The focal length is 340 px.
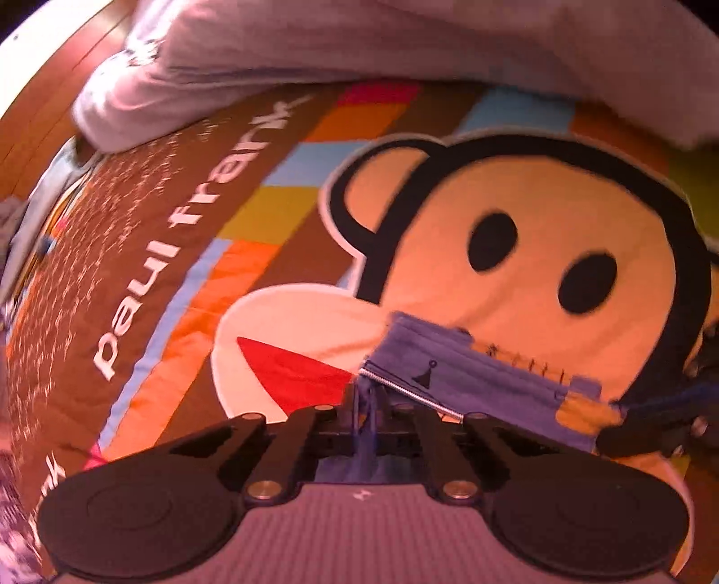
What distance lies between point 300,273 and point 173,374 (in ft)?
0.454

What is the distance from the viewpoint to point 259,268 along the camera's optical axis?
0.246 metres

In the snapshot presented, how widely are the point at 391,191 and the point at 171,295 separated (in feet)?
0.725

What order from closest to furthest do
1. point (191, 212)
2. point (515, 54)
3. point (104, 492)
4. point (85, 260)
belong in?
point (104, 492)
point (515, 54)
point (191, 212)
point (85, 260)

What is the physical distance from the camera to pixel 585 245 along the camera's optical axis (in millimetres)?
164

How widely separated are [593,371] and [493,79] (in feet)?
0.807

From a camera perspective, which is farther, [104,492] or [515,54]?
[515,54]

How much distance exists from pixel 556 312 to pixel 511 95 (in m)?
0.203

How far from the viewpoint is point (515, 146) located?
207mm

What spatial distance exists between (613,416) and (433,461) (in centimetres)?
11.1

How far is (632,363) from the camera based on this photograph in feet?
0.428

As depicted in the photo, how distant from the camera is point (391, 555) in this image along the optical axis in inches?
1.59

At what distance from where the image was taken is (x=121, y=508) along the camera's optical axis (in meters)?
0.041

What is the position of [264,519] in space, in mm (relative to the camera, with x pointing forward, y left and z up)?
(47, 17, -36)

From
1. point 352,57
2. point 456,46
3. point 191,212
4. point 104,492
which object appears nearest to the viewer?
point 104,492

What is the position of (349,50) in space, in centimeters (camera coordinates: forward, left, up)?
(23.9, 1.3, 24.1)

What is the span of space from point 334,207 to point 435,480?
21.6 cm

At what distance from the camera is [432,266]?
0.196 m

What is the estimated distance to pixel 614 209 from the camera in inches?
6.40

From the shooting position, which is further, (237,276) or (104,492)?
(237,276)

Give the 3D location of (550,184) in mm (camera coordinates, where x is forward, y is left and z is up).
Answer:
(186, -124, 84)

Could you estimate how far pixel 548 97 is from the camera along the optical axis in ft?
0.690

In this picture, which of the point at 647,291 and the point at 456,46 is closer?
the point at 647,291
